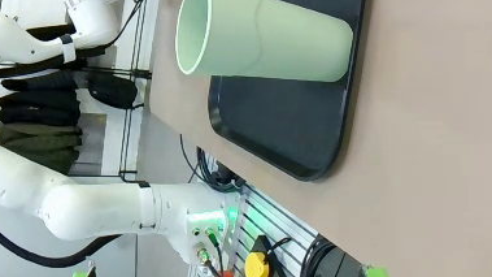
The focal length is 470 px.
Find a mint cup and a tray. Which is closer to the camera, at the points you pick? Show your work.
Mint cup: pixel (235, 30), depth ≈ 38.3 cm
Tray: pixel (290, 121), depth ≈ 55.2 cm
Comparison: 38.3 < 55.2
Answer: mint cup
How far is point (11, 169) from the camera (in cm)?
89.1
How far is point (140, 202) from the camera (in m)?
0.957
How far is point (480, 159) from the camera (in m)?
0.306
